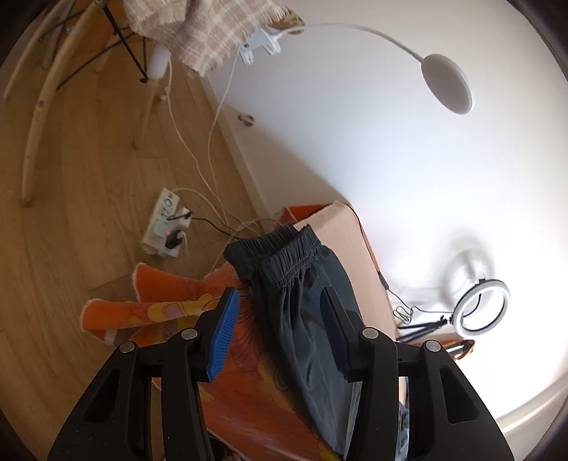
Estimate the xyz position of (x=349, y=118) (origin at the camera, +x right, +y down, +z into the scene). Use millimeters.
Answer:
(223, -378, 605)

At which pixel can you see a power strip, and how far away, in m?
[163, 223], 0.401 m

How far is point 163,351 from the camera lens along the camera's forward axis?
6.8 centimetres

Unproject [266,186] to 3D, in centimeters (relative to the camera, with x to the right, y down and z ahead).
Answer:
(-5.3, -17.9, 78.7)

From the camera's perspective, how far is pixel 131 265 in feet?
1.19

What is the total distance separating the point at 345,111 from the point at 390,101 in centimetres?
15.8

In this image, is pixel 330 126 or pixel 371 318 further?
pixel 330 126

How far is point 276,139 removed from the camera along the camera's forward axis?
2.388 ft

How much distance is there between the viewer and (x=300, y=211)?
0.75m

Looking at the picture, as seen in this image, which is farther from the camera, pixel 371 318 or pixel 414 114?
pixel 414 114

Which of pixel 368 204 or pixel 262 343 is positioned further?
pixel 368 204

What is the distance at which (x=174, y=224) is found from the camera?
15.45 inches

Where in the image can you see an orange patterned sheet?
(170, 312)

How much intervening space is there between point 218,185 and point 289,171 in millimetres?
245

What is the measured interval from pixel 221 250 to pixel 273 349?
0.49 m

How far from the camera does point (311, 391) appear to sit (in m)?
0.14

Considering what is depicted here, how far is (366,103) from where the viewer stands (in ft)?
1.86

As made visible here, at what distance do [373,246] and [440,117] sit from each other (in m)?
0.50

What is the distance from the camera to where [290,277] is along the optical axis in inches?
6.13
